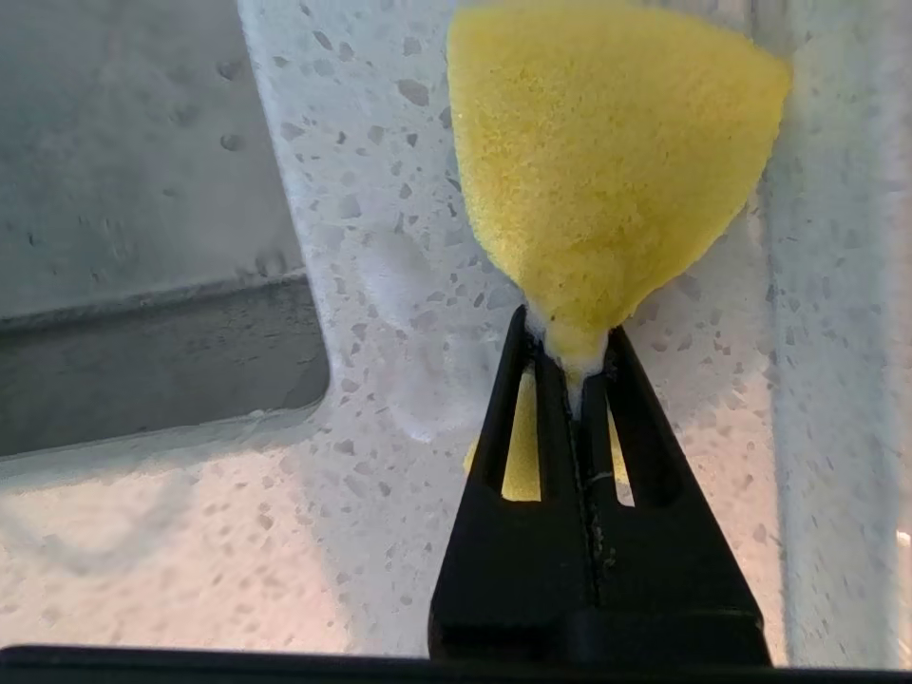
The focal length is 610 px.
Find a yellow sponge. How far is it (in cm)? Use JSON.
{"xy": [615, 98], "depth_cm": 10.5}
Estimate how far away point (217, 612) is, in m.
0.157
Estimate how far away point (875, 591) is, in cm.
11.6
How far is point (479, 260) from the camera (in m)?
0.135
